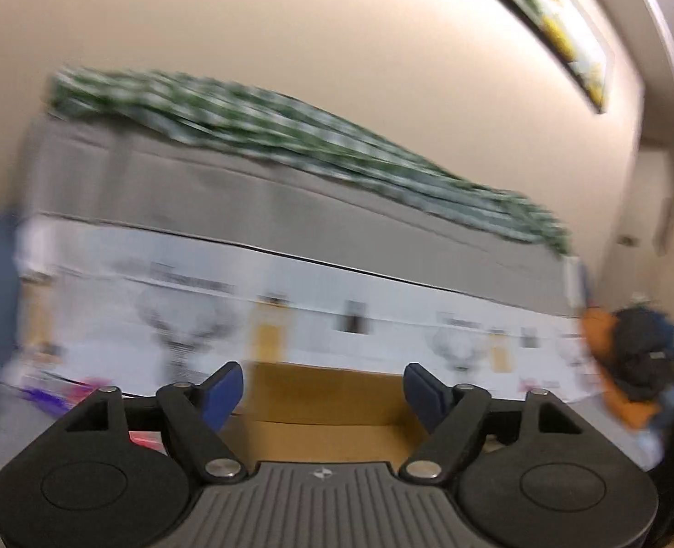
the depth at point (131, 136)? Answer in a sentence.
I'd say 459 mm.
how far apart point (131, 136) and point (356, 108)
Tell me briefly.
Just about 534 mm.
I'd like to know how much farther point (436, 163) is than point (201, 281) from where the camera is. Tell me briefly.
By about 362 mm.
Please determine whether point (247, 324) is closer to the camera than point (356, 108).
yes
